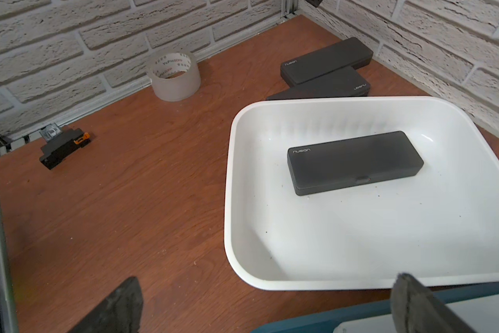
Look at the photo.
Should a rope on the tape roll be pulled rightwards to centre it in the frame? Yes.
Someone directly in front of the camera, looking back at it, wants to face the tape roll. Should they turn left or right? Right.
